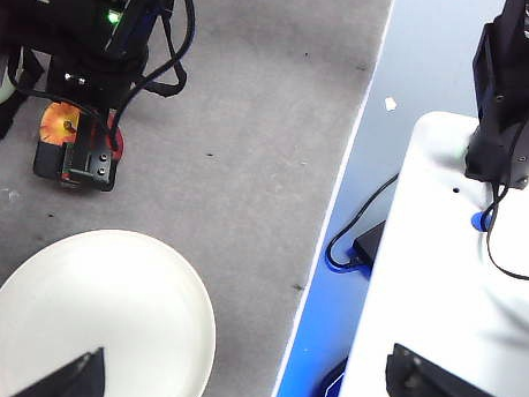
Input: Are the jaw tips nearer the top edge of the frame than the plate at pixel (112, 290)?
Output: no
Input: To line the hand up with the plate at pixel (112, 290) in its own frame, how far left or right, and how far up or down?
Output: left by 0.121m / down by 0.121m
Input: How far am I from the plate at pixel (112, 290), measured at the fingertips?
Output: approx. 0.358m
